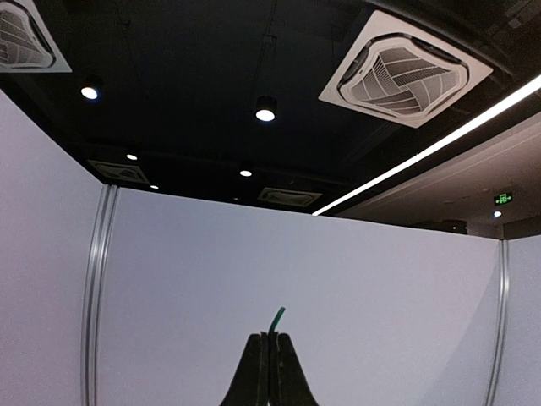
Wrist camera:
> Under 400 centimetres from the camera, pixel [98, 63]? (Y/N)
Y
> closer to camera: pixel [186, 244] or pixel [431, 22]?
pixel [186, 244]
> Please verify whether the lens is less than 100 centimetres from pixel [234, 54]. (Y/N)
N
> Compare pixel [347, 158] with pixel [483, 49]: which one is closer to the camera?
pixel [483, 49]
> Tell me if pixel [177, 137] is beyond 210 centimetres from the camera. (Y/N)
Y
> Distance between pixel [98, 63] and pixel [483, 49] please
[cm] Round it. Say it as you would aloud.
three hundred forty-two centimetres
